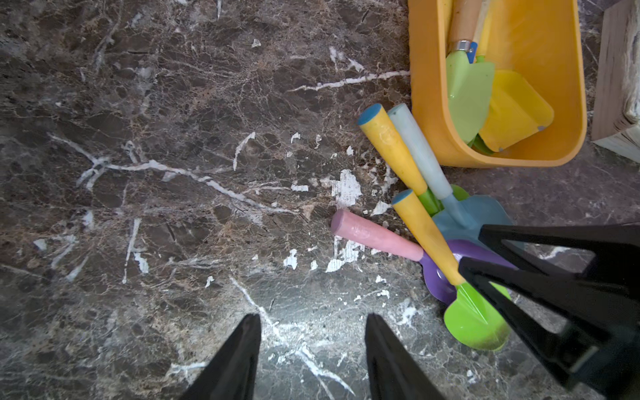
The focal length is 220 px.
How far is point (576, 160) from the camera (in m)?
0.305
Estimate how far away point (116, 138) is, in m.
0.208
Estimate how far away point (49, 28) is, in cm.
20.5
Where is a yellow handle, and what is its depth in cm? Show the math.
Pixel: (407, 206)
Edge pixels: (399, 193), (460, 284)
Apparent span = √((460 − 399)² + (284 − 193)²) = 110 px
Actual span ≈ 10.5 cm
Distance = focal length × actual span ÷ apparent span = 220 × 10.5 ÷ 110 = 21.0 cm
